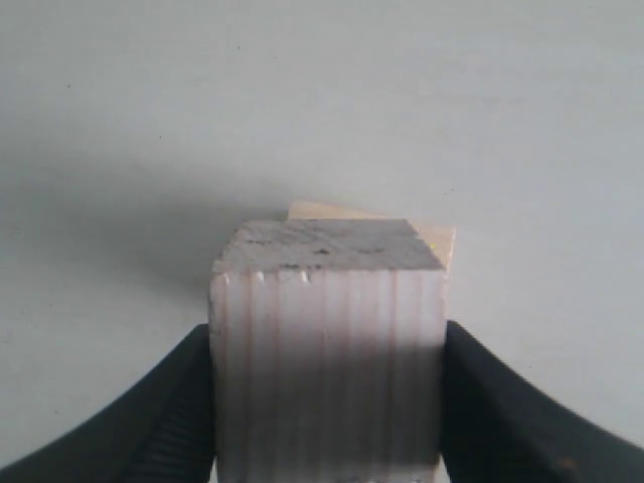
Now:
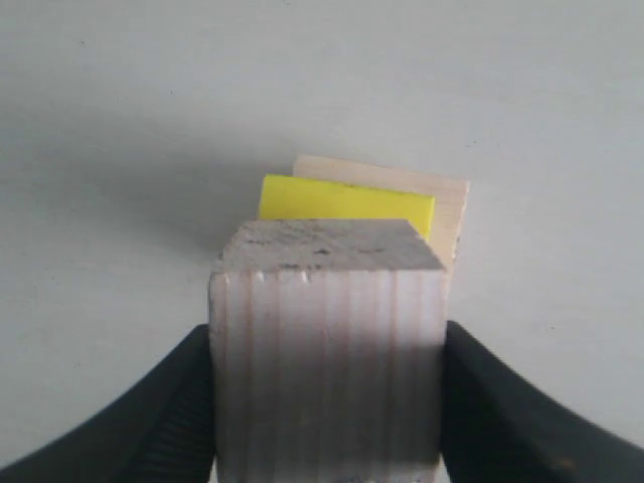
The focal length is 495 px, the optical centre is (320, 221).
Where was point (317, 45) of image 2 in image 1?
[307, 66]
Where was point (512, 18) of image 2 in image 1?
[490, 45]
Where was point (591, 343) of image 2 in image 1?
[571, 350]
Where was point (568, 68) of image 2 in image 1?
[541, 91]
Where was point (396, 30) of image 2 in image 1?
[383, 53]
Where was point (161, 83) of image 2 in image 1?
[153, 99]
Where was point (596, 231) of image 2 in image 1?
[572, 242]
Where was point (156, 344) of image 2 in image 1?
[140, 360]
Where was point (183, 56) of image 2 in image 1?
[176, 74]
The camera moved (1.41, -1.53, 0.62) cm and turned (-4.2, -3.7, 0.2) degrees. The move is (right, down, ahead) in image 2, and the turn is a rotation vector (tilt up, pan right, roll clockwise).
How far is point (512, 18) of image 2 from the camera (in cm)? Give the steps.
Same point in image 1: (490, 45)
Lens distortion: small
With the camera's turn undone = (490, 45) rotated by (4.2, 3.7, -0.2) degrees = (532, -3)
Parallax in y = -3 - 18 = -21 px
Pixels from centre = -3 - 221 = -224 px
Depth = (focal length * move down - pixels from centre * move ahead) / parallax = (495 * (-1.53) - (-224) * 0.62) / (-21) = (-757.35 - (-138.88)) / (-21) = -618.47 / (-21) = 29.5 cm
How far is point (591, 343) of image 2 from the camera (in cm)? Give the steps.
Same point in image 1: (571, 350)
Lens distortion: small
With the camera's turn undone = (571, 350) rotated by (4.2, 3.7, -0.2) degrees = (608, 315)
Parallax in y = 315 - 343 = -28 px
Pixels from centre = 315 - 221 = 94 px
Depth = (focal length * move down - pixels from centre * move ahead) / parallax = (495 * (-1.53) - 94 * 0.62) / (-28) = (-757.35 - 58.28) / (-28) = -815.63 / (-28) = 29.1 cm
